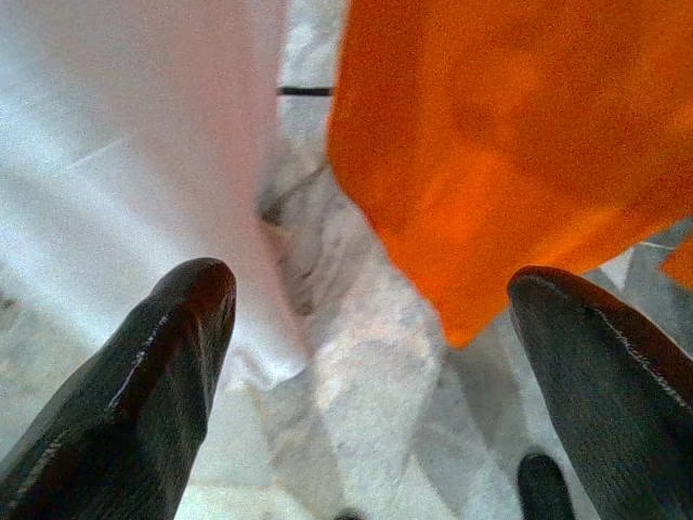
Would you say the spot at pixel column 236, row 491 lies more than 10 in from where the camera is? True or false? True.
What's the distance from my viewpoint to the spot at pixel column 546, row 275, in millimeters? 90 mm.
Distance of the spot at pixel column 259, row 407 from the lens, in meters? 0.645 m.
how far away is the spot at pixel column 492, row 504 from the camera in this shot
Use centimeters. 60.8 cm.
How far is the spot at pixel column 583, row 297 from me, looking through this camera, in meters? 0.078 m.
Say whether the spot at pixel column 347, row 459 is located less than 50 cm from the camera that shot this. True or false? False.
